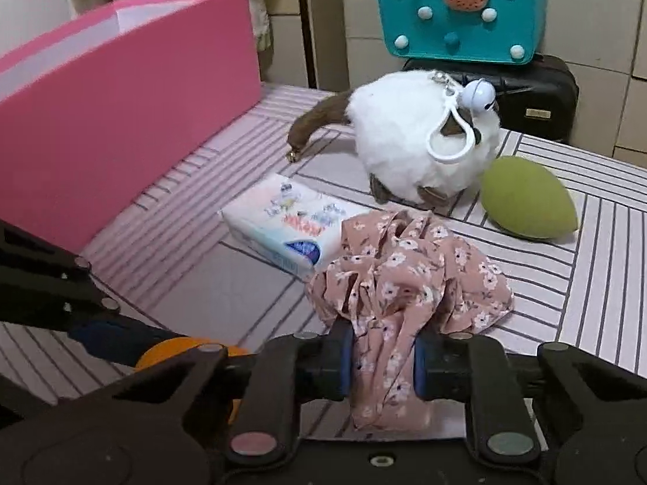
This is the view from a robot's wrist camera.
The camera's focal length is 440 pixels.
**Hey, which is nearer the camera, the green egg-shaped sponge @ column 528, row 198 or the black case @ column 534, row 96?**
The green egg-shaped sponge

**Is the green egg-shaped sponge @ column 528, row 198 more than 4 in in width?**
No

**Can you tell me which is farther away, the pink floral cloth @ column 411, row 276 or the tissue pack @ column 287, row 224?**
The tissue pack

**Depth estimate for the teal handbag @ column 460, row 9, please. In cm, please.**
70.2 cm

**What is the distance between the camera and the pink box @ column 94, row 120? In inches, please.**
8.7 in

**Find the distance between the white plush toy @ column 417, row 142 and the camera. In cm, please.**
22.1 cm

